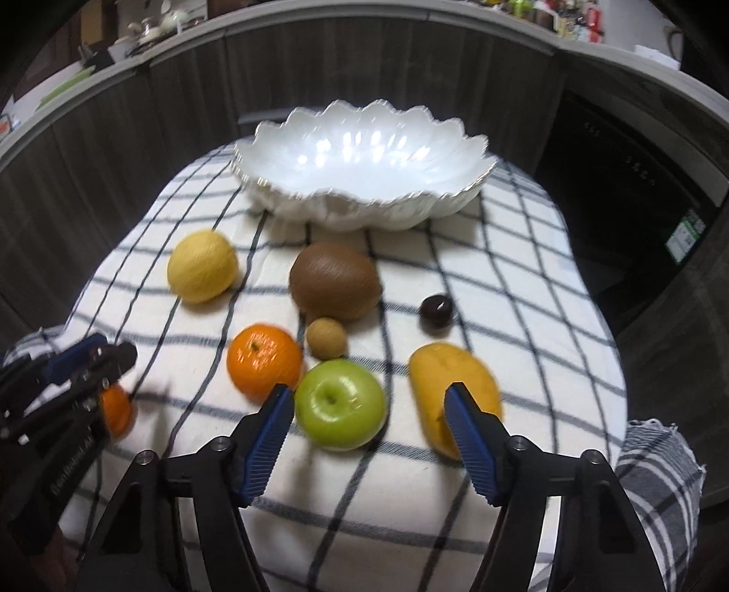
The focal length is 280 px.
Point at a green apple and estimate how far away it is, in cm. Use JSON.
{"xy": [339, 402], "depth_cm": 12.8}
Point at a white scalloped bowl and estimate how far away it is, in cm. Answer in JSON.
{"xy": [364, 205], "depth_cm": 19.1}
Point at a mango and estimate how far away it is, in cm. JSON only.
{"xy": [448, 367], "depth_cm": 15.3}
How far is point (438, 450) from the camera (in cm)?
15.2
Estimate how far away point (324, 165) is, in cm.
32.9
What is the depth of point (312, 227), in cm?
26.6
